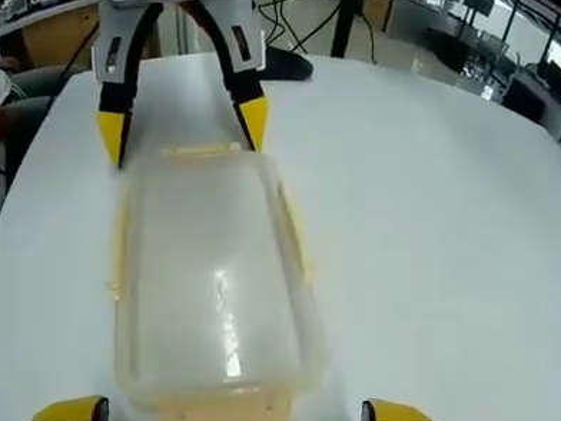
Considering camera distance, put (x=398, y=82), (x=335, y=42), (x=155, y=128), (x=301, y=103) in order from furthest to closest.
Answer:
(x=335, y=42) → (x=398, y=82) → (x=301, y=103) → (x=155, y=128)

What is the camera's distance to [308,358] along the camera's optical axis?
0.15 m

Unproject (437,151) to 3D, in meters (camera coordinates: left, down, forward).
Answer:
(-0.184, -0.074, 0.316)

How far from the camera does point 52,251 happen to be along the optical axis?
162mm

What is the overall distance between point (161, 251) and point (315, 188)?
0.12 meters

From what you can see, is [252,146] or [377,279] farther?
[252,146]

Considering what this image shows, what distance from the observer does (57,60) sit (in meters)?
1.25

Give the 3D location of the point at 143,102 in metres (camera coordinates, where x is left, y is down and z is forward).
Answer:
(0.142, -0.123, 0.290)

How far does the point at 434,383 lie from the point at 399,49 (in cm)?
454.0

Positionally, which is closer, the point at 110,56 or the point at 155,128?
the point at 110,56

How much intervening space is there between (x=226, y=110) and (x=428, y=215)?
21.2cm

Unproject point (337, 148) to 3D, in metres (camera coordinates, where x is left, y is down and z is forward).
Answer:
(-0.053, -0.058, 0.274)

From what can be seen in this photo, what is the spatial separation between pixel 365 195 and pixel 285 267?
0.10 m

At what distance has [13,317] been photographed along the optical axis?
12.5 centimetres

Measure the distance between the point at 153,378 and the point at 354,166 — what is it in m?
0.22

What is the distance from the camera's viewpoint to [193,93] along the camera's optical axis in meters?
0.31

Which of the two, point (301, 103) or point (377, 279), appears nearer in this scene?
point (377, 279)

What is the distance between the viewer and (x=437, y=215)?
0.24 m

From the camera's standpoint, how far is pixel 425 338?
167 millimetres

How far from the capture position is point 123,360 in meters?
0.13

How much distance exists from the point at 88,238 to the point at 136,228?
0.118 ft

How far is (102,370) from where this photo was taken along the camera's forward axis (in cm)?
12.3

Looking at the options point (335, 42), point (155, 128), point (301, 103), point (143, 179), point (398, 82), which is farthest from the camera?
point (335, 42)
